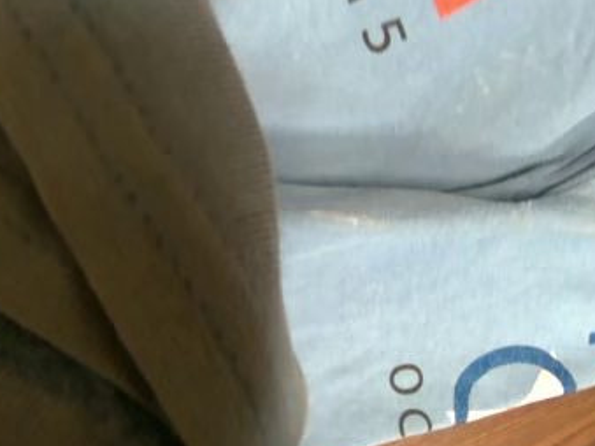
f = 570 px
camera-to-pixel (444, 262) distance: 231 mm
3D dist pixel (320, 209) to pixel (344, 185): 12 mm
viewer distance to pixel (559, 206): 218 mm
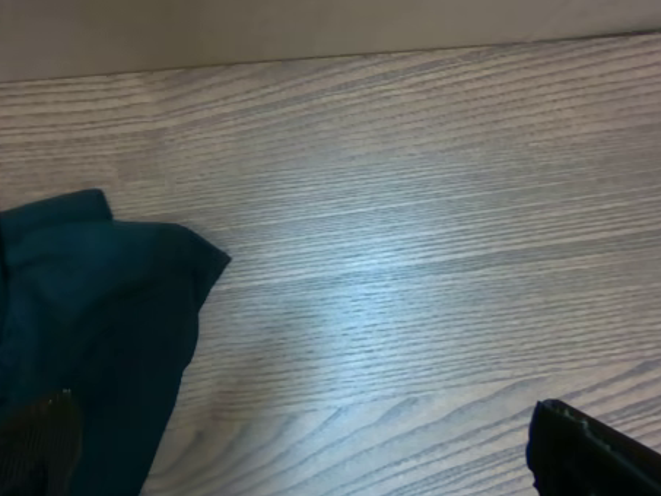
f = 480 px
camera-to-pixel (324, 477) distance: 315 mm
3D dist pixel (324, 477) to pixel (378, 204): 191 mm
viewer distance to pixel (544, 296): 354 mm
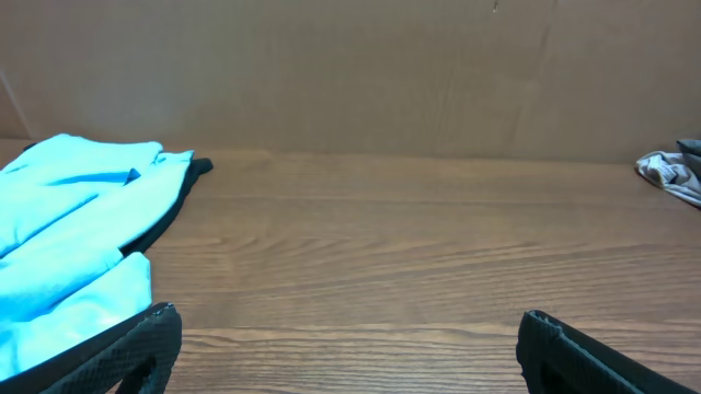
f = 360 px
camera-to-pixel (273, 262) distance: 366 mm
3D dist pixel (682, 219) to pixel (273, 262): 588 mm
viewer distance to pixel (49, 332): 260 mm
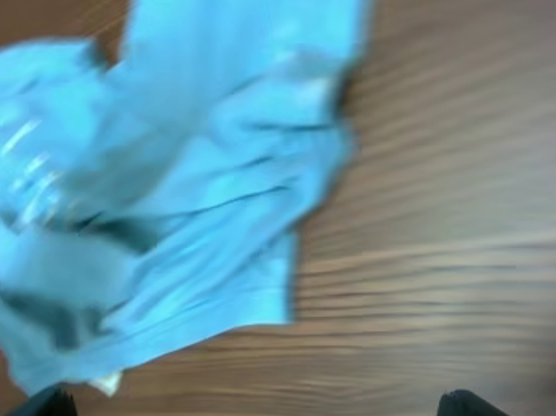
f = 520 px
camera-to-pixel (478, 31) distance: 278 mm
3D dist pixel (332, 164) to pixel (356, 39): 75 mm
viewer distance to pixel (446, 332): 271 mm
